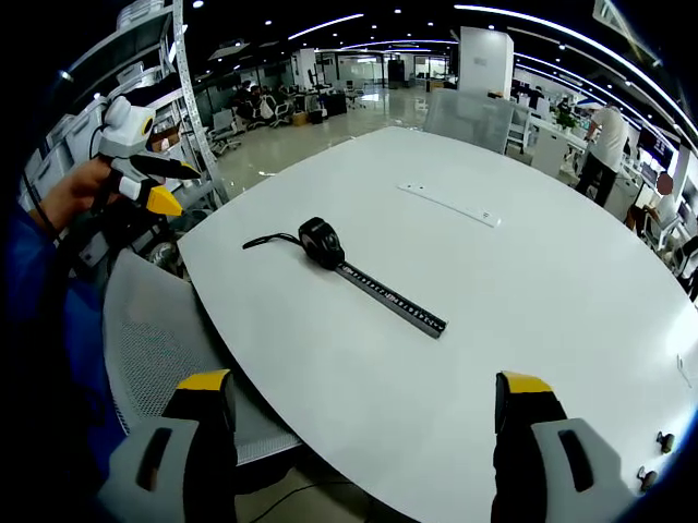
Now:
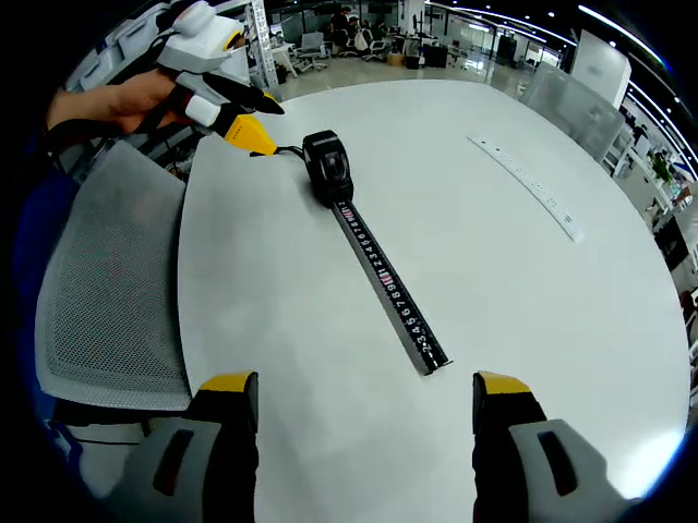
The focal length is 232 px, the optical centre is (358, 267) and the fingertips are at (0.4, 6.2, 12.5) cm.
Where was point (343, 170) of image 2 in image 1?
[337, 243]
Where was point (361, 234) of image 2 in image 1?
[363, 279]
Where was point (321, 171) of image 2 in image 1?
[323, 247]
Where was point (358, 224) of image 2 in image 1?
[357, 274]
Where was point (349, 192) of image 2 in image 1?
[342, 255]
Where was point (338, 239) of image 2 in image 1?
[349, 287]
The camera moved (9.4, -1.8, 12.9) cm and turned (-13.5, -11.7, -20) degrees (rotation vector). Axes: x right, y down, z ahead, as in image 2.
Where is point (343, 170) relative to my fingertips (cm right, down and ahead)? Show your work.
In image 1: (337, 243)
Lens distortion: small
Corrected for the turn = (337, 243) rotated by (13.5, 11.7, 20) degrees = (404, 188)
Disparity in x = 404 − 343 = 61 px
Pixels from centre = 404 − 358 = 46 px
Depth = (focal length × move right − pixels from centre × move ahead) / disparity = (232 × 9.4 − 46 × 12.9) / 61 = (2180.8 − 593.4) / 61 = 1587.4 / 61 = 26.0 cm
Right of the camera ≈ -1.8 cm
Down from the camera ≈ -11.6 cm
From the fingertips = (right, down, depth) − fingertips = (-1.8, -11.6, 26.0) − (0.4, 6.2, 12.5) = (-2.2, -17.8, 13.5) cm
Would closing now pinch that exact spot? no
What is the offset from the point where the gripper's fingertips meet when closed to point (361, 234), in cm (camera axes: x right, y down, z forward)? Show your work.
In image 1: (363, 279)
Lens distortion: small
Corrected for the turn = (363, 279) rotated by (13.5, 11.7, 20) degrees = (416, 234)
Disparity in x = 416 − 361 = 55 px
Pixels from centre = 416 − 358 = 58 px
Depth = (focal length × move right − pixels from centre × move ahead) / disparity = (232 × 9.4 − 58 × 12.9) / 55 = (2180.8 − 748.2) / 55 = 1432.6 / 55 = 26.0 cm
Right of the camera = (x − centre x) × depth / focal length = (361 − 358) × 26.0 / 232 = 0.3 cm
Down from the camera = (y − centre y) × depth / focal length = (234 − 267) × 26.0 / 232 = -3.7 cm
From the fingertips = (right, down, depth) − fingertips = (0.3, -3.7, 26.0) − (0.4, 6.2, 12.5) = (-0.1, -9.9, 13.5) cm
Would closing now pinch that exact spot? no
